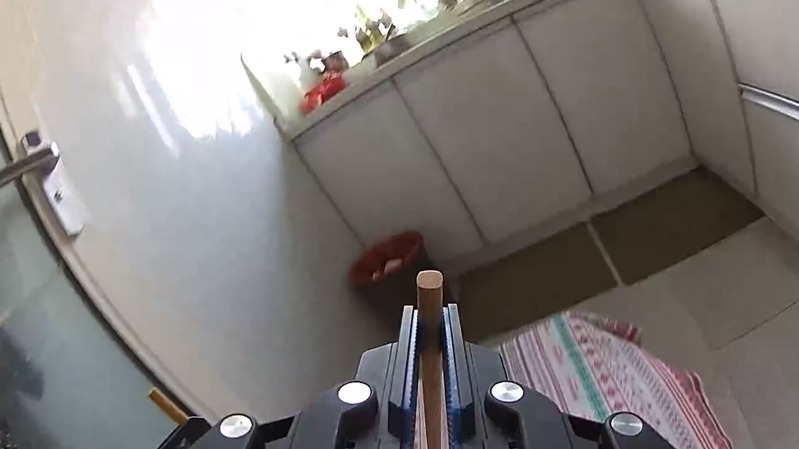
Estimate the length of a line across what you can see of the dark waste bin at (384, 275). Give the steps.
Physical span ≈ 23.2 cm
Edges: (369, 303), (428, 256)
Span in pixels = √((428 - 369)² + (303 - 256)²) = 75 px
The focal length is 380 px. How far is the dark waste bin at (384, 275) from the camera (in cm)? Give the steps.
Distance = focal length × physical span / span in pixels = 380 × 23.2 / 75 = 117.5 cm
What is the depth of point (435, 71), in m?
1.075
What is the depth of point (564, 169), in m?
1.179
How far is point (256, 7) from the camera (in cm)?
129.9
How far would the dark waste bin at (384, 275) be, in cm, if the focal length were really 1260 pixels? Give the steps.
Distance = focal length × physical span / span in pixels = 1260 × 23.2 / 75 = 389.8 cm
